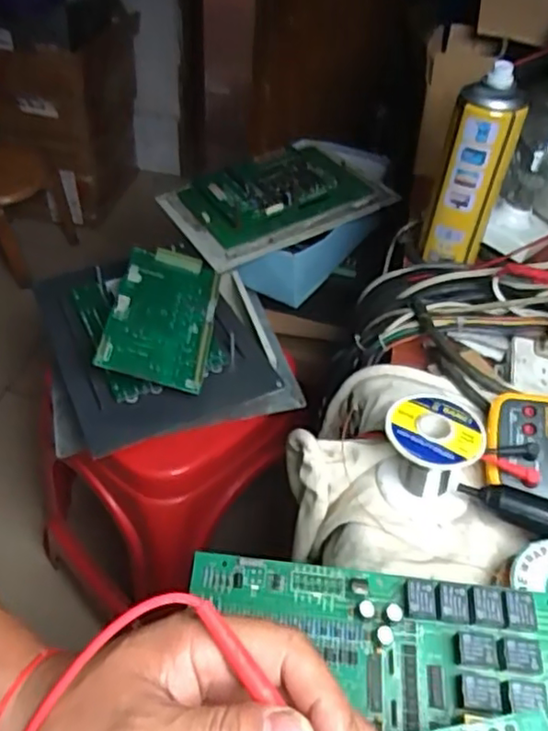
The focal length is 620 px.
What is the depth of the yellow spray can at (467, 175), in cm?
63.3
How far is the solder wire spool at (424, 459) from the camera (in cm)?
44.5
